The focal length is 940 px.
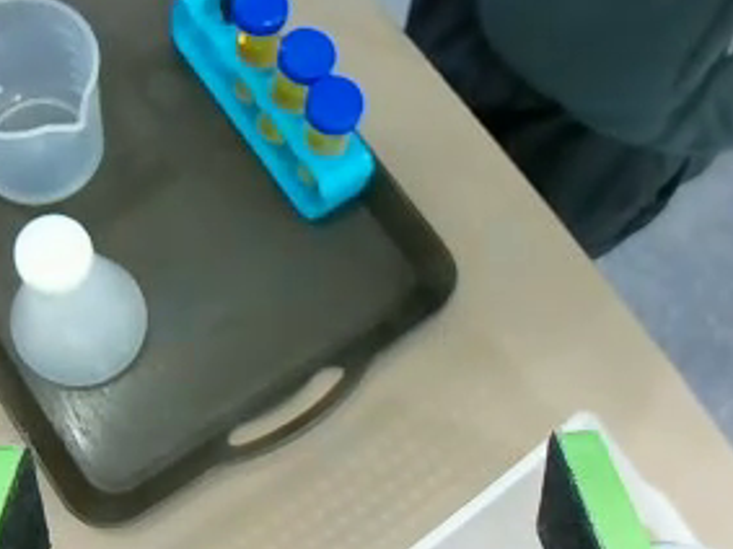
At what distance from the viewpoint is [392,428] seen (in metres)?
0.591

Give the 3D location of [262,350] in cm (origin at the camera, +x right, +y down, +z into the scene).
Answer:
(-6.4, 4.8, 58.7)

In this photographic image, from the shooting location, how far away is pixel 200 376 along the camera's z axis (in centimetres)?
57.4

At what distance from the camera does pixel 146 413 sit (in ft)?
1.839

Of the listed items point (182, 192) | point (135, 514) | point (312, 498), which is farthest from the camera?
point (182, 192)

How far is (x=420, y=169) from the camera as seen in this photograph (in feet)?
2.135

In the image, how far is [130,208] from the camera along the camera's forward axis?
598mm

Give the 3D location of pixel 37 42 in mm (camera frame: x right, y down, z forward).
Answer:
(-203, -143, 546)

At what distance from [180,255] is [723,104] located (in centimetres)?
38.3

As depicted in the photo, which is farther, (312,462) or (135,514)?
(312,462)

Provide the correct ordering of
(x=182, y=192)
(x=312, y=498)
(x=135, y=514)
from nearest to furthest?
(x=135, y=514) → (x=312, y=498) → (x=182, y=192)

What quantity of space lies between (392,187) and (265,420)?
17.0 cm

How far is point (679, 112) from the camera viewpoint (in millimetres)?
633

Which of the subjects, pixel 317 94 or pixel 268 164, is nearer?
pixel 317 94

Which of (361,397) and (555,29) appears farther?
(555,29)

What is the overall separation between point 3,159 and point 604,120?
16.41 inches

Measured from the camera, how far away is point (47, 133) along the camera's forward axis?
486 millimetres

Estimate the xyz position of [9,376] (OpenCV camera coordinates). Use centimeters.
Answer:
(-21.4, 6.4, 53.7)

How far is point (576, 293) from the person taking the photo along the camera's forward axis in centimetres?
64.4

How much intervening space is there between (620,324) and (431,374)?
143mm

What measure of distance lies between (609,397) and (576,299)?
0.236 ft

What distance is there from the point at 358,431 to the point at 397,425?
2.5cm

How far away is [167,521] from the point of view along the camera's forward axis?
54.6 centimetres
